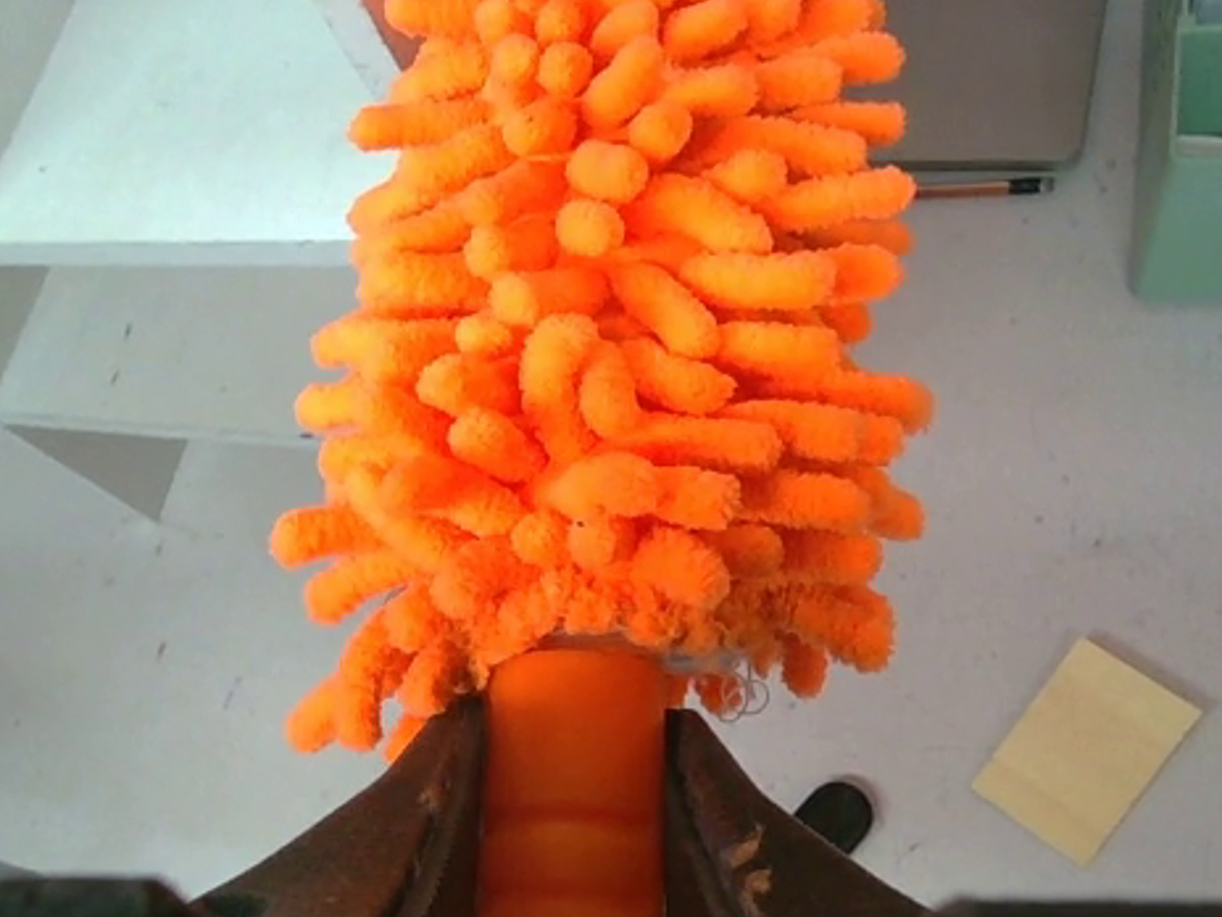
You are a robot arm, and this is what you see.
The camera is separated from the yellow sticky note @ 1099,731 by 40.7cm.
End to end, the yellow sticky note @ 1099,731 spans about 7.5cm.
